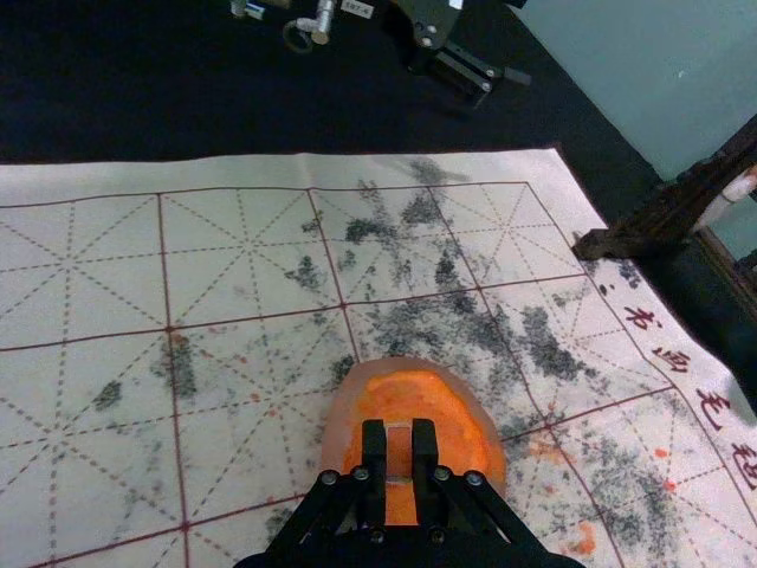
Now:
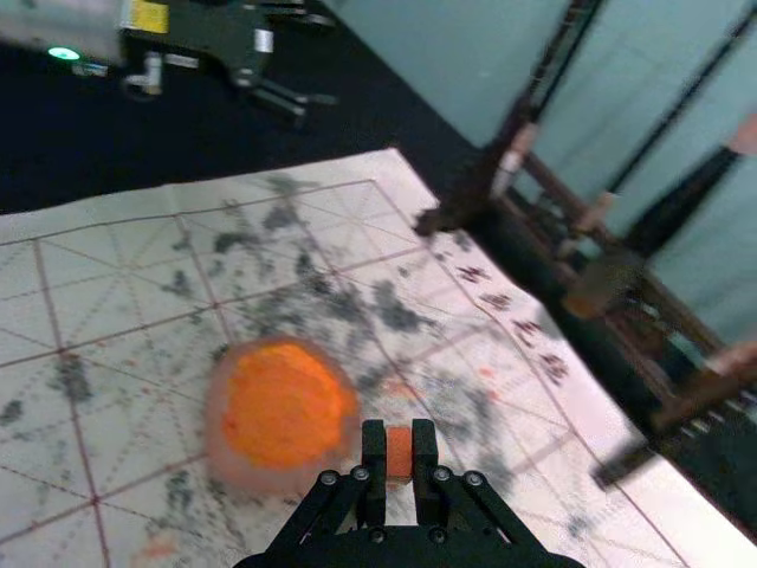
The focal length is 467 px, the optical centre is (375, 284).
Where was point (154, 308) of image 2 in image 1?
[274, 296]
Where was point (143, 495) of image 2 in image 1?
[239, 532]
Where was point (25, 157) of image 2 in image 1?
[161, 102]
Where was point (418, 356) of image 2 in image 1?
[574, 414]
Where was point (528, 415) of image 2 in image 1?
[712, 523]
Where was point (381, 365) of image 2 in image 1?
[529, 416]
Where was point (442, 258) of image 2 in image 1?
[606, 292]
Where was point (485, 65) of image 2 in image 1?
[686, 63]
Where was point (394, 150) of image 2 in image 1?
[553, 151]
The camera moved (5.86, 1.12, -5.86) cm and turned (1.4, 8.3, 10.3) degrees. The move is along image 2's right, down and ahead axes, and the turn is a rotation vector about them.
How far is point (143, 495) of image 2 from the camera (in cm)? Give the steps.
Same point in image 1: (239, 532)
Lens distortion: small
Corrected for the turn = (239, 532) rotated by (-1.4, -8.3, -10.3) degrees = (212, 587)
Shift in y = 587 - 495 = 92 px
Pixels from centre = 587 - 284 = 303 px
Depth = (focal length * move down - pixels from centre * move ahead) / shift = (467 * 1.12 - 303 * (-5.86)) / 92 = (523.04 - (-1775.58)) / 92 = 2298.62 / 92 = 25.0 cm
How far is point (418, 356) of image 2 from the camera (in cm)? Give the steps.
Same point in image 1: (574, 414)
Lens distortion: small
Corrected for the turn = (574, 414) rotated by (-1.4, -8.3, -10.3) degrees = (519, 389)
Shift in x = 519 - 418 = 101 px
Pixels from centre = 519 - 375 = 144 px
Depth = (focal length * move right - pixels from centre * move ahead) / shift = (467 * 5.86 - 144 * (-5.86)) / 101 = (2736.62 - (-843.84)) / 101 = 3580.46 / 101 = 35.5 cm
